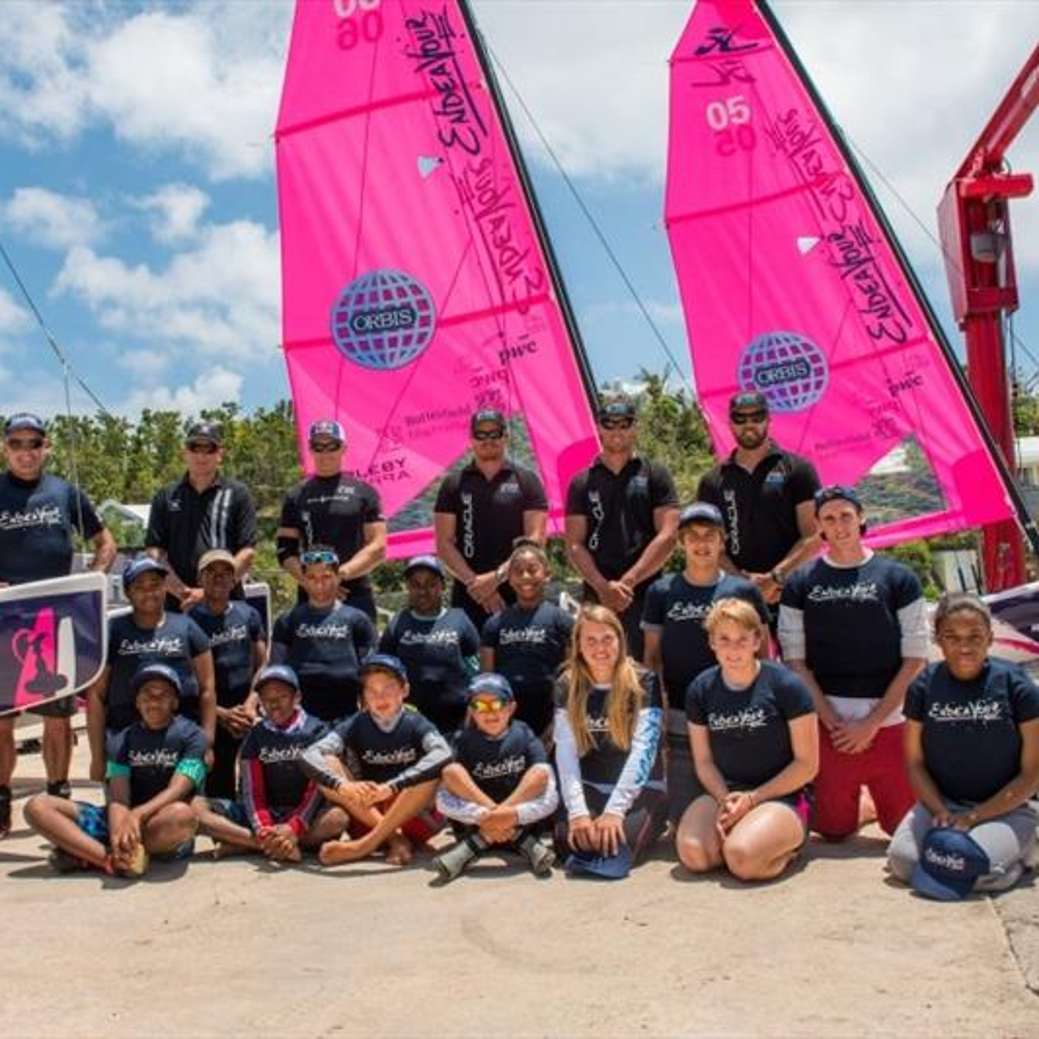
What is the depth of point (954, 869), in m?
4.641
